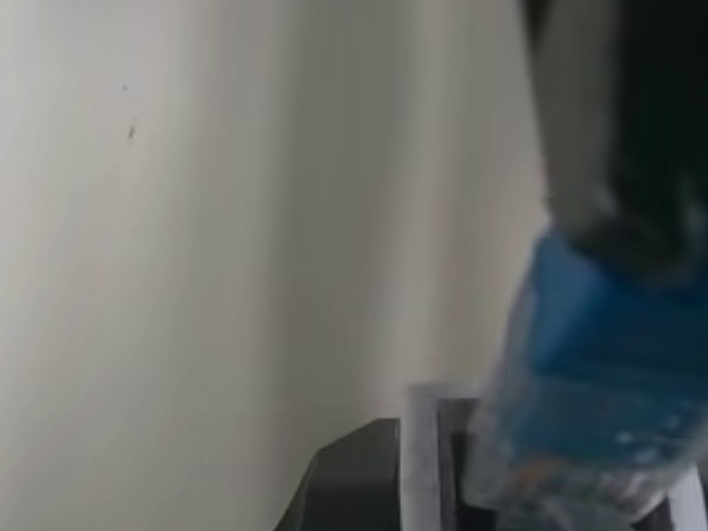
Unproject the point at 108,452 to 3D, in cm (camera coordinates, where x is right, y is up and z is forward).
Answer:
(-2.7, -2.1, 10.9)

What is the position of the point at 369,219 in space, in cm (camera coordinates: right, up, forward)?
(0.2, 0.6, 12.4)

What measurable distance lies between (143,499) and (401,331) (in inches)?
1.36

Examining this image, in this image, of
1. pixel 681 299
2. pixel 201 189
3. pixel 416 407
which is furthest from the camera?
pixel 201 189

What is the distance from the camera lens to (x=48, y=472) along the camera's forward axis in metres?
0.108

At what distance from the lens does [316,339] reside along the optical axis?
0.116 m

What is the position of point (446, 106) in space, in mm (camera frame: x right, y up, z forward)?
(12, 21, 132)

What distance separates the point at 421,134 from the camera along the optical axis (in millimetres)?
130

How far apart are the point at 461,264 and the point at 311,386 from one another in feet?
0.078

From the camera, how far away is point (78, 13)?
0.141 meters

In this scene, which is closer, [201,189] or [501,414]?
[501,414]

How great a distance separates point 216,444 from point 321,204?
0.110 ft

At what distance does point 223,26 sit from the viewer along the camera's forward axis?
13.9cm

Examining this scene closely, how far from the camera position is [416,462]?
0.226ft

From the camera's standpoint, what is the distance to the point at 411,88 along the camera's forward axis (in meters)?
0.133

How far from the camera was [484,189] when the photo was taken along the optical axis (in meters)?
0.125

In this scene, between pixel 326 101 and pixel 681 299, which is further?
pixel 326 101

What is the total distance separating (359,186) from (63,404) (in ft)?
0.145

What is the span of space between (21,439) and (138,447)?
0.043 ft

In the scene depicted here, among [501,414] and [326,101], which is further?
[326,101]

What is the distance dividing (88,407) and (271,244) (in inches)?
1.14

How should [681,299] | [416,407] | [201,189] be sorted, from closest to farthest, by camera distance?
[681,299] → [416,407] → [201,189]

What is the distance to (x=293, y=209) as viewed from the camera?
12.5cm
